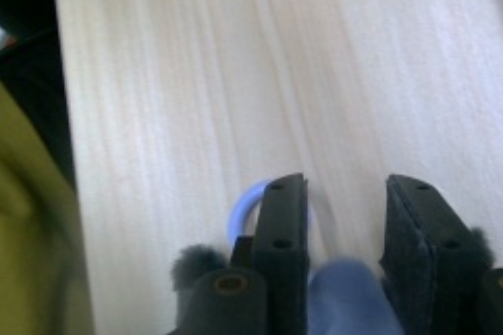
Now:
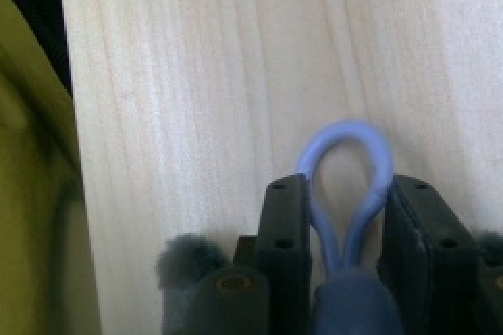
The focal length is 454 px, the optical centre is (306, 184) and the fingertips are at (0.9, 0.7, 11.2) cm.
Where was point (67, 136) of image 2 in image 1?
[67, 222]
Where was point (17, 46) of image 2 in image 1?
[21, 144]
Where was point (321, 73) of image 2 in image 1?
[280, 152]
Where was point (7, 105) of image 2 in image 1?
[12, 195]
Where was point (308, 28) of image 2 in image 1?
[268, 117]
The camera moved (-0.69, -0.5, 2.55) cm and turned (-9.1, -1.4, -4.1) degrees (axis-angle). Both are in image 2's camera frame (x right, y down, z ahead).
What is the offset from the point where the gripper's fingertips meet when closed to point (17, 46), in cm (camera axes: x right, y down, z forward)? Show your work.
Same point in image 1: (21, 144)
Lens distortion: small
With the camera's turn undone = (21, 144) rotated by (9.1, 1.4, 4.1) degrees = (34, 50)
Shift in x = 34 - 17 = 17 px
Pixels from centre = 34 - 306 = -272 px
Depth = (focal length * move right - pixels from centre * move ahead) / shift = (454 * (-0.69) - (-272) * 2.55) / 17 = (-313.26 - (-693.6)) / 17 = 380.34 / 17 = 22.4 cm
Right of the camera ≈ -14.4 cm
Down from the camera ≈ -6.9 cm
From the fingertips = (right, down, depth) - fingertips = (-14.4, -6.9, 22.4) - (0.9, 0.7, 11.2) = (-15.3, -7.6, 11.2) cm
Is that point where the fingertips would close? no
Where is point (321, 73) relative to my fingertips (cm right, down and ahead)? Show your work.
Same point in image 1: (280, 152)
Lens distortion: small
With the camera's turn undone = (280, 152) rotated by (9.1, 1.4, 4.1) degrees = (296, 77)
Shift in x = 296 - 321 = -25 px
Pixels from centre = 296 - 306 = -10 px
Depth = (focal length * move right - pixels from centre * move ahead) / shift = (454 * (-0.69) - (-10) * 2.55) / (-25) = (-313.26 - (-25.5)) / (-25) = -287.76 / (-25) = 11.5 cm
Right of the camera = (x - centre x) * depth / focal length = (321 - 306) * 11.5 / 454 = 0.4 cm
Down from the camera = (y - centre y) * depth / focal length = (73 - 184) * 11.5 / 454 = -2.8 cm
From the fingertips = (right, down, depth) - fingertips = (0.4, -2.8, 11.5) - (0.9, 0.7, 11.2) = (-0.5, -3.5, 0.3) cm
Is that point where the fingertips would close? no
